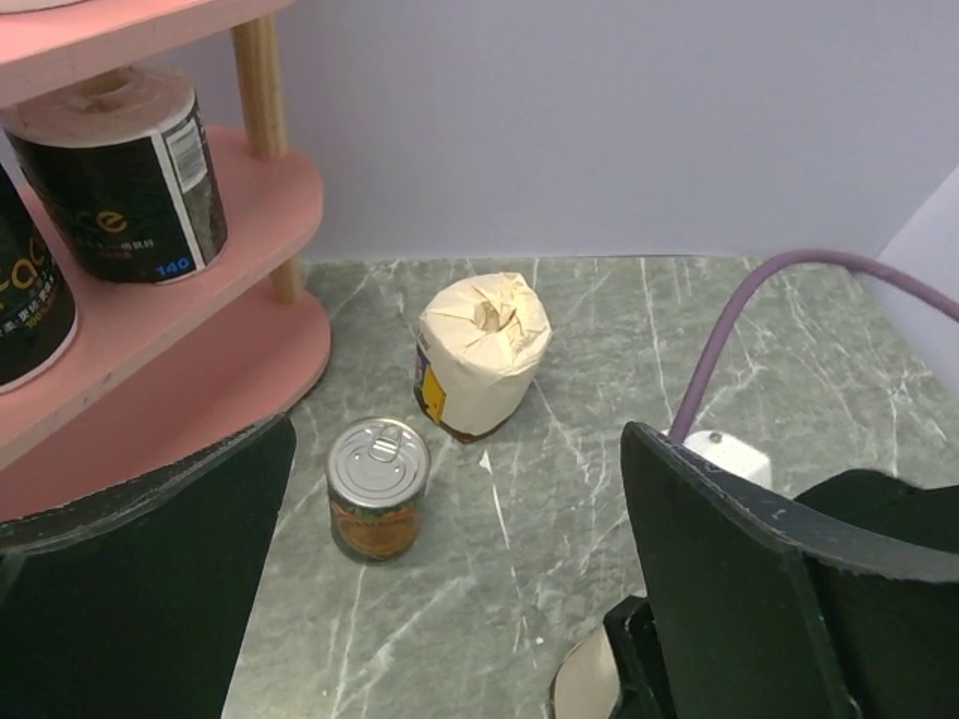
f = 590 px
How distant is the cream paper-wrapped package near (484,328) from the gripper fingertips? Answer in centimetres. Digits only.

36.3

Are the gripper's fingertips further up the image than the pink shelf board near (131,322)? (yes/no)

no

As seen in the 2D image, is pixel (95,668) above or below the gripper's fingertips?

below

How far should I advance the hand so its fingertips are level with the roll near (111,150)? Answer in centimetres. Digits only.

19.4

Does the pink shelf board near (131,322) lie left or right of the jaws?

left

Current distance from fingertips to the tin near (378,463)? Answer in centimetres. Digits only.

28.0

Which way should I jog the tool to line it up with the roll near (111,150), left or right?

left

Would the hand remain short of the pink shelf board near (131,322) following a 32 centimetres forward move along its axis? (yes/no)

no

